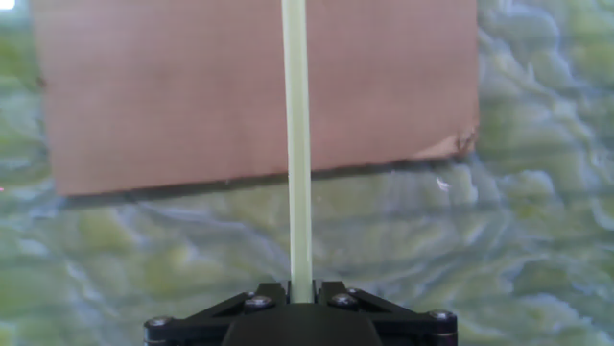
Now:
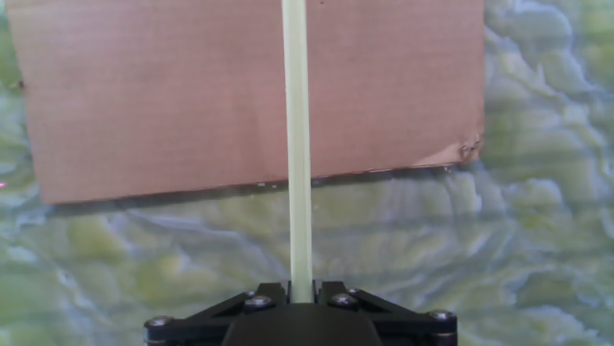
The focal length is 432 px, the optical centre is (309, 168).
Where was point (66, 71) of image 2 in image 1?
[81, 67]
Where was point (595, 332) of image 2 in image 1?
[589, 319]
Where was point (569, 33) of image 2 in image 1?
[556, 33]
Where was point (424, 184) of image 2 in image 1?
[423, 175]
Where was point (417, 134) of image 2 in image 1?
[416, 126]
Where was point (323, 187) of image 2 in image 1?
[326, 180]
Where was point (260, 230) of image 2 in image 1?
[266, 221]
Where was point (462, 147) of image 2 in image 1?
[459, 139]
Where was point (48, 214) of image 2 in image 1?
[60, 207]
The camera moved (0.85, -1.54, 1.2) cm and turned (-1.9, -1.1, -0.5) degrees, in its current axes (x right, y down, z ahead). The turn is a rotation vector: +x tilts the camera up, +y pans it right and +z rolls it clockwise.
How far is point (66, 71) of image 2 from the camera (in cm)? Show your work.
In image 1: (81, 67)
Lens distortion: small
With the camera's turn undone = (81, 67) rotated by (1.9, 1.1, 0.5) degrees = (91, 51)
Disparity in x = 91 - 66 = 25 px
Pixels from centre = 91 - 309 = -218 px
Depth = (focal length * move right - pixels from centre * move ahead) / disparity = (432 * 0.85 - (-218) * 1.2) / 25 = (367.2 - (-261.6)) / 25 = 628.8 / 25 = 25.2 cm
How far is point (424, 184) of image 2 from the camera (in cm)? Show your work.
In image 1: (423, 175)
Lens distortion: small
With the camera's turn undone = (423, 175) rotated by (1.9, 1.1, 0.5) degrees = (432, 162)
Disparity in y = 162 - 184 = -22 px
Pixels from centre = 162 - 168 = -6 px
Depth = (focal length * move down - pixels from centre * move ahead) / disparity = (432 * (-1.54) - (-6) * 1.2) / (-22) = (-665.28 - (-7.2)) / (-22) = -658.08 / (-22) = 29.9 cm
